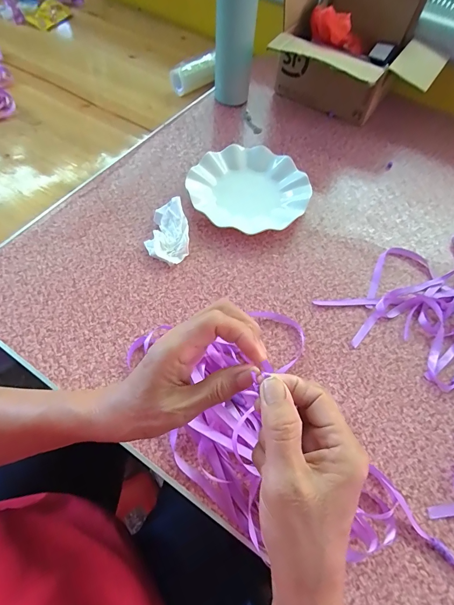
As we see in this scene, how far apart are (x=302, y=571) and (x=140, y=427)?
0.435ft

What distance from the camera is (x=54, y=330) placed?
0.41 m

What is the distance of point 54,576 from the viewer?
0.26 meters

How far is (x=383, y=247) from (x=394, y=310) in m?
0.10

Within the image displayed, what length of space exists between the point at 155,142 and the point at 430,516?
0.64 m

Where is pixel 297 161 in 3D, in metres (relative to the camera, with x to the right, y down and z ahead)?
(0.121, -0.242, 0.572)

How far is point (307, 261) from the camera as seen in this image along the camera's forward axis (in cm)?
47.7

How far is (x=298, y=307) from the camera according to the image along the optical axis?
44.0 centimetres

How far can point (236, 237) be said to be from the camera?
1.605 feet

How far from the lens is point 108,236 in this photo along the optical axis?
0.48 meters

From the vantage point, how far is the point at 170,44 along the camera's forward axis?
31.03 inches

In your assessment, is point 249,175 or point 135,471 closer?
point 249,175

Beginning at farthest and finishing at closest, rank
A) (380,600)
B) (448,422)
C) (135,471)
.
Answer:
(135,471) → (448,422) → (380,600)

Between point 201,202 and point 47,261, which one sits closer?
point 47,261

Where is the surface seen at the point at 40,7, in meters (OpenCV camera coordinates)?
(-0.447, -0.709, 0.797)

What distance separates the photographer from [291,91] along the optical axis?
25.90 inches

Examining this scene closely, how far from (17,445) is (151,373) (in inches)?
6.12

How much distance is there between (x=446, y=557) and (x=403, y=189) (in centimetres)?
50.3

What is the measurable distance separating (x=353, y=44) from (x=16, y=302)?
717 millimetres

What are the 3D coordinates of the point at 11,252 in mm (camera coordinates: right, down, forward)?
(-297, -68, 457)

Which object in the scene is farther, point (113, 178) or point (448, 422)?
point (113, 178)

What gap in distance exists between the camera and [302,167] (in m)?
0.57

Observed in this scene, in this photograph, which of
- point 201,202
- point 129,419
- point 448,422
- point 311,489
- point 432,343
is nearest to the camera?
point 311,489
